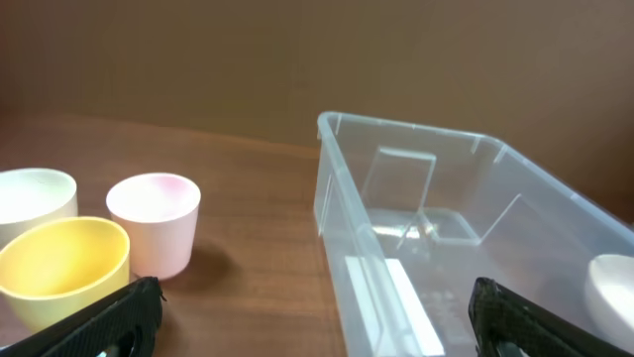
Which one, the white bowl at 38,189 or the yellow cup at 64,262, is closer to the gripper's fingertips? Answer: the yellow cup
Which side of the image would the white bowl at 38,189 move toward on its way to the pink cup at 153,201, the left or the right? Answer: right
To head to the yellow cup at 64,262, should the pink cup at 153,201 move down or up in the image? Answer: down
